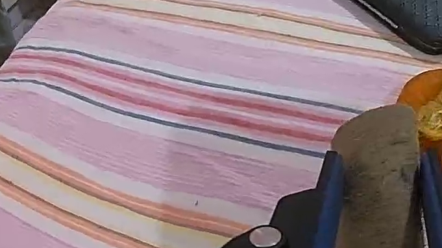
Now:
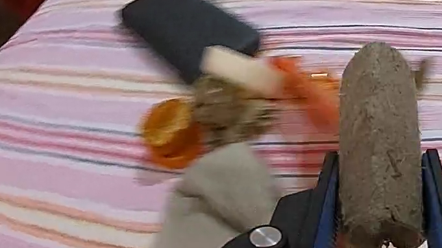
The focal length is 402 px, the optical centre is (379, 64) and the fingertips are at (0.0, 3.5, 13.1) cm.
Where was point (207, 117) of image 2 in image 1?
out of view
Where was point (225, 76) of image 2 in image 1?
out of view
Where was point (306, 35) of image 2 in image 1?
out of view
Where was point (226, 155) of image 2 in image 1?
out of view
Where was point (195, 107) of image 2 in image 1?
out of view
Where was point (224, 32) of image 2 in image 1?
out of view
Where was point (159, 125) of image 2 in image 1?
[421, 105]
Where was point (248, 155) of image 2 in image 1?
out of view
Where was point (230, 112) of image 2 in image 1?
out of view
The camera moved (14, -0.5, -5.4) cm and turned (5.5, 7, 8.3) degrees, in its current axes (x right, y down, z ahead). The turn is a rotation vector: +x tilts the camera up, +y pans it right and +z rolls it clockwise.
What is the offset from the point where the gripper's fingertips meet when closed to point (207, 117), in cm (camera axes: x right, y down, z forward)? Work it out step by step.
Match in image 1: out of view, so can't triangulate
Depth ≈ 22.9 cm
Right of the camera ≈ -10.6 cm
Down from the camera ≈ 3.2 cm
Offset = (right, down, depth) - fingertips = (-10.6, 3.2, 22.9) - (0.0, 3.5, 13.1) = (-10.6, -0.3, 9.8) cm
Is that point where the fingertips would close? no
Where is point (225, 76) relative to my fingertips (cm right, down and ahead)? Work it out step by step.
Match in image 1: out of view, so can't triangulate
Depth ≈ 24.7 cm
Right of the camera ≈ -10.0 cm
Down from the camera ≈ 0.8 cm
Offset = (right, down, depth) - fingertips = (-10.0, 0.8, 24.7) - (0.0, 3.5, 13.1) = (-10.0, -2.7, 11.6) cm
Is that point where the fingertips would close? no
